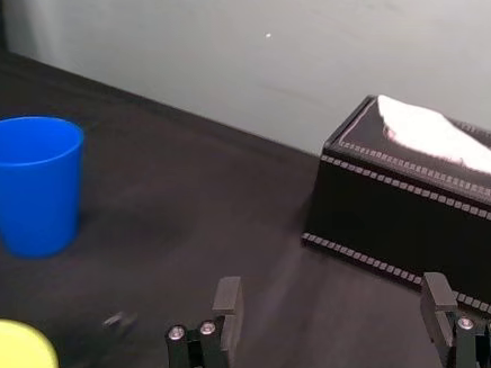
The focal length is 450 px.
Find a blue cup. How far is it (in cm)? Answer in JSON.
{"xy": [20, 172], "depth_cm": 26.0}
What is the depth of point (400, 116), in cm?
34.6
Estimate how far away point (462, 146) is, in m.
0.339
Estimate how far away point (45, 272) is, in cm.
29.3
